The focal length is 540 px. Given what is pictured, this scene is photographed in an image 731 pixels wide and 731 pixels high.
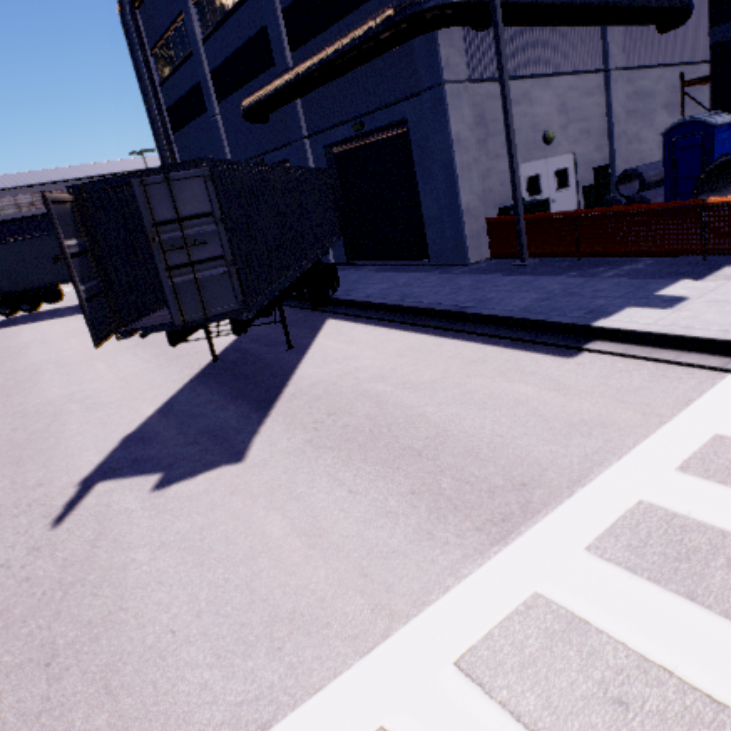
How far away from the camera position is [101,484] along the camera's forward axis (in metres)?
6.97

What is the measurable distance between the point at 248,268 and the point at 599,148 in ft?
51.9

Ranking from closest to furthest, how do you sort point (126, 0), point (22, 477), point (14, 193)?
point (22, 477)
point (126, 0)
point (14, 193)

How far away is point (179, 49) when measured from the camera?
28.0m

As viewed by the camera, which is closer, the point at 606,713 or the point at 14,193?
the point at 606,713

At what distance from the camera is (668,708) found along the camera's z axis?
2.96 meters

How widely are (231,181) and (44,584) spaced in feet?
19.9

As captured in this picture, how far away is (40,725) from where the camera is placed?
12.1ft

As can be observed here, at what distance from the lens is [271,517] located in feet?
17.9

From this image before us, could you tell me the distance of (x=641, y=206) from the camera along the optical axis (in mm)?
11854

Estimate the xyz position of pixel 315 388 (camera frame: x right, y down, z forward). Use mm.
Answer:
(-814, 355, 8758)

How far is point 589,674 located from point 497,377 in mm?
4830

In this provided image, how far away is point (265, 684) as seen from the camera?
362cm

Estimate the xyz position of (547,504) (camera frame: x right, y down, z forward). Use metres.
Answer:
(1.62, 1.21, 4.79)

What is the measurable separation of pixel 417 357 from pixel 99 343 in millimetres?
4946

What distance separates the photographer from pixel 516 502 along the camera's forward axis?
4.90 m

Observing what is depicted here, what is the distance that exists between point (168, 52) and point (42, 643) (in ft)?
108

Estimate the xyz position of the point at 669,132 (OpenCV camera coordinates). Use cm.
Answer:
(904, -694, 1545)

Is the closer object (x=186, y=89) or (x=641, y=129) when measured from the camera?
(x=641, y=129)

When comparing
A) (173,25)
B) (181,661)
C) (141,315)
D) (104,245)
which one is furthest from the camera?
(173,25)

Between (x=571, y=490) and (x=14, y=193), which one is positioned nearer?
(x=571, y=490)

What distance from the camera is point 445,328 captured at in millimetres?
10411

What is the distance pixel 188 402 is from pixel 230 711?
6.47 meters
